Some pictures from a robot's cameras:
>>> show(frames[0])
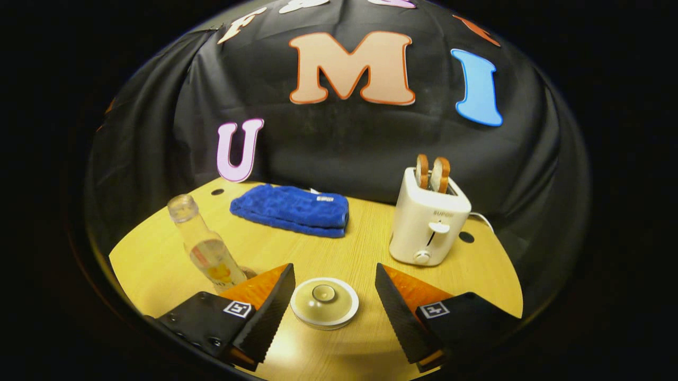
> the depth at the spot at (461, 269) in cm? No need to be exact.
27 cm
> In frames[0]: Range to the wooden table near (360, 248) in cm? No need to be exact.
35 cm
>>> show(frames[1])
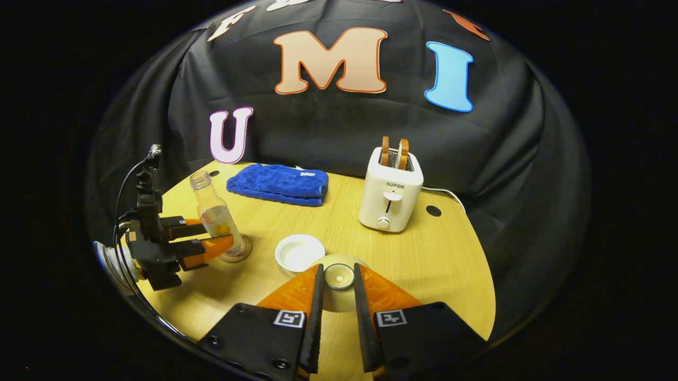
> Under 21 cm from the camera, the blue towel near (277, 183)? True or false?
False
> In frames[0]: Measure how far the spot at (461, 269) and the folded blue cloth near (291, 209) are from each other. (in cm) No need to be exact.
45 cm
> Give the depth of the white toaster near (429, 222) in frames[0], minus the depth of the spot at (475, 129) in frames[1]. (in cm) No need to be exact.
-13 cm
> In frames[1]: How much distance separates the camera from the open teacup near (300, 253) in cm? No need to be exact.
29 cm
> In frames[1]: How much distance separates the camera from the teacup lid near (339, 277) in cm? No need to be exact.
13 cm
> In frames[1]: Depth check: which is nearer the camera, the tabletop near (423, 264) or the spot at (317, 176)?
The tabletop near (423, 264)
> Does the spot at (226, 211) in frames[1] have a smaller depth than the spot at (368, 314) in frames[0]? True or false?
False
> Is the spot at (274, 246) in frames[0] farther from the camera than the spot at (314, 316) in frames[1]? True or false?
True
